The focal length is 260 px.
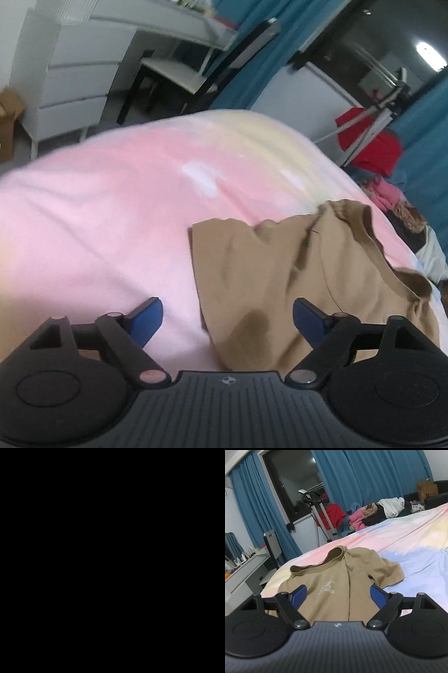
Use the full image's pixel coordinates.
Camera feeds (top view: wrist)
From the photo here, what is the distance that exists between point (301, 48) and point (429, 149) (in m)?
1.09

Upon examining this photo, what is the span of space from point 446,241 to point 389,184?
78.6 centimetres

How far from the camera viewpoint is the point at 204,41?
1.23m

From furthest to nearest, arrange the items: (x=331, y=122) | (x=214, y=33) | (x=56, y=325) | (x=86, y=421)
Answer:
(x=331, y=122) > (x=214, y=33) > (x=56, y=325) > (x=86, y=421)

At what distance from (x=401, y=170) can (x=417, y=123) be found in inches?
13.55

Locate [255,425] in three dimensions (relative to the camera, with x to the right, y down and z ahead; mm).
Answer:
(7, 43, 44)

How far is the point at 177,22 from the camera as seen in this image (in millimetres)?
951

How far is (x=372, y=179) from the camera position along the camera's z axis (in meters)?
1.39

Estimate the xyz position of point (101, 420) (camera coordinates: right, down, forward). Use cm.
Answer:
(-2.8, 4.4, 4.2)

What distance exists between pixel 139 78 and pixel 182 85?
28.0 centimetres

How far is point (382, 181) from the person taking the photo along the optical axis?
1341mm

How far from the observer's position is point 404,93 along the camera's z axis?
83.2cm

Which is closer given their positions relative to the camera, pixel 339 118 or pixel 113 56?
pixel 113 56

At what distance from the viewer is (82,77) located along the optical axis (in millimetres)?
806

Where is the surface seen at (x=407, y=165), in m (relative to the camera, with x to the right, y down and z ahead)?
(1.197, -0.405, 1.392)

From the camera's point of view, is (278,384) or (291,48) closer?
(278,384)

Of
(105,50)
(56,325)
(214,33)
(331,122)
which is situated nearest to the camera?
(56,325)

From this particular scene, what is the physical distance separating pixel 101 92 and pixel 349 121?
4.094 ft

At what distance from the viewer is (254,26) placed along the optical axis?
1416 mm

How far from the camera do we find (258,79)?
5.127ft

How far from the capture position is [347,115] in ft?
4.46

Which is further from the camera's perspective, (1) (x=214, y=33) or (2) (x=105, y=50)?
(1) (x=214, y=33)

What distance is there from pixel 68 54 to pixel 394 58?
76.47 inches
